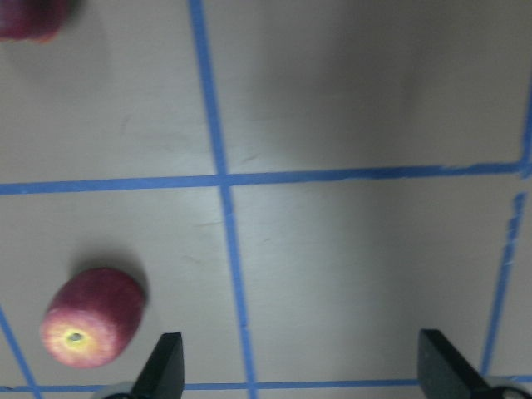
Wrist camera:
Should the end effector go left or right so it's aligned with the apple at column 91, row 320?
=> left
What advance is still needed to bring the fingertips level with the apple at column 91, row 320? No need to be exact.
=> 14 centimeters
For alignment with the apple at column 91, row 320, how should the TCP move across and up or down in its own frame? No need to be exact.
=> left: 15 centimeters; down: 5 centimeters
